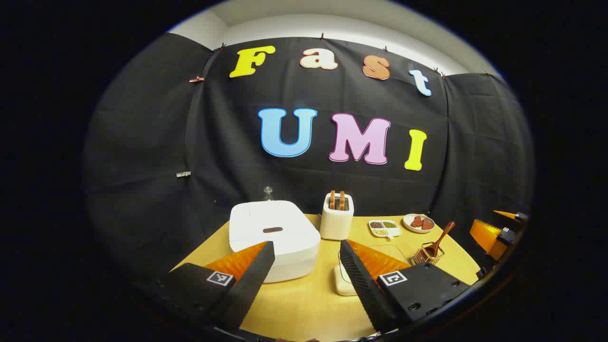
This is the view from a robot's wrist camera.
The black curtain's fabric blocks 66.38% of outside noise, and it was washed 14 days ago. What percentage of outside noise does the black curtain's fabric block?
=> The black curtain's fabric blocks 66.38% of outside noise.
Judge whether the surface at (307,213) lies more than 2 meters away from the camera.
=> no
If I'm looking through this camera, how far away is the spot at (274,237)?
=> 0.334 meters
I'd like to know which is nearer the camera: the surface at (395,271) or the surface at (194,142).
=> the surface at (395,271)
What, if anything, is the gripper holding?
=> The gripper isn't holding anything, as its jaws are open.
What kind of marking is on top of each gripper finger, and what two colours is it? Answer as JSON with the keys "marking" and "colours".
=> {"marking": "square printed marker", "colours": ["black", "white"]}
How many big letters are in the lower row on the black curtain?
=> Three letters
